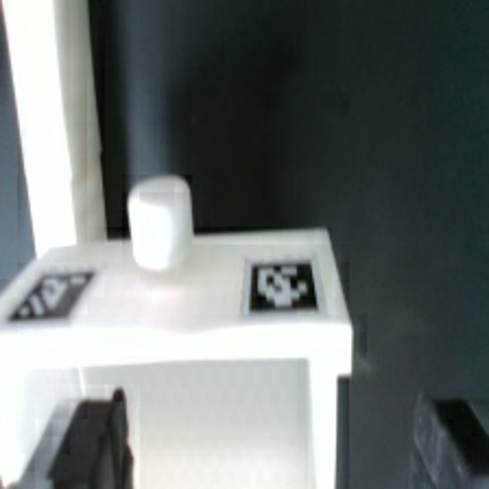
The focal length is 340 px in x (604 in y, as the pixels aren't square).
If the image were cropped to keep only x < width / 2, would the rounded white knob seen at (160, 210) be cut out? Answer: no
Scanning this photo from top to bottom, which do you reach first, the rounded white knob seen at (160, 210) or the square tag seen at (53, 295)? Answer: the rounded white knob
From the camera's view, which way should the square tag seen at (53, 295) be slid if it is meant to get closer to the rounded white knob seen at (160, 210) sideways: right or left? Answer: right
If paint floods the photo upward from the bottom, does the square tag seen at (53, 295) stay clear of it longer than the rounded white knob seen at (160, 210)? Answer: no
